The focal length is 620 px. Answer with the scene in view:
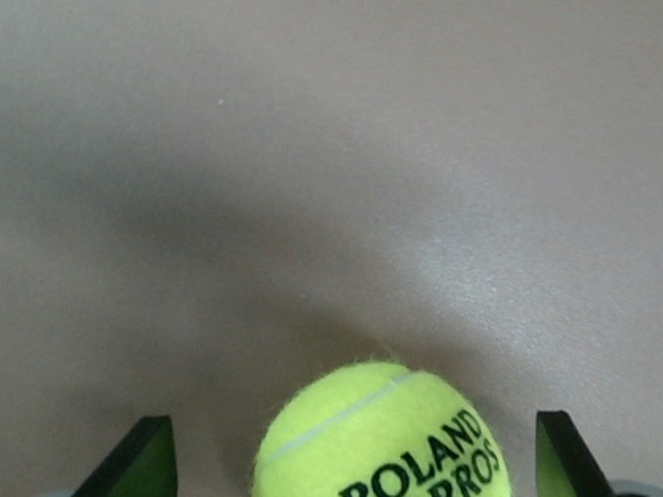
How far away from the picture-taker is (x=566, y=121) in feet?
0.637

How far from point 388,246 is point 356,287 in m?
0.017

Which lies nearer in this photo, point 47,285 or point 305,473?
point 305,473

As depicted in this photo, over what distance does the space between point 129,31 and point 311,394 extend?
0.414ft

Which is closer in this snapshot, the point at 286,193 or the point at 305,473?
the point at 305,473

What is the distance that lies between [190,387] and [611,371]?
0.134 metres

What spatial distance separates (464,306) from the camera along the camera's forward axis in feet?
0.641

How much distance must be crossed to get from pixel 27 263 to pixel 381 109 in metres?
0.119

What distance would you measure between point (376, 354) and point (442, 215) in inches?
1.91

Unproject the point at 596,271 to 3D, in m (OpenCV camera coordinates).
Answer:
(0.087, 0.008, 0.194)

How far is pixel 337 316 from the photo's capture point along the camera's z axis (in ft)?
0.645

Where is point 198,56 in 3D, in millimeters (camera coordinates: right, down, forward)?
(-42, -61, 198)

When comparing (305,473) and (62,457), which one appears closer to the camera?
(305,473)

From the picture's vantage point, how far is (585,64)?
0.194 meters

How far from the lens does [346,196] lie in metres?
0.196

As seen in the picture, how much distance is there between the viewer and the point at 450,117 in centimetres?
19.5

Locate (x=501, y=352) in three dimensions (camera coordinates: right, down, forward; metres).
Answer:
(0.055, 0.033, 0.195)

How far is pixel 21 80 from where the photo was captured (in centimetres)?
19.9

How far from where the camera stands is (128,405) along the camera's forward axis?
198mm

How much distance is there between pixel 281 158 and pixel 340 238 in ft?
0.103

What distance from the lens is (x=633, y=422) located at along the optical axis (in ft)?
0.636
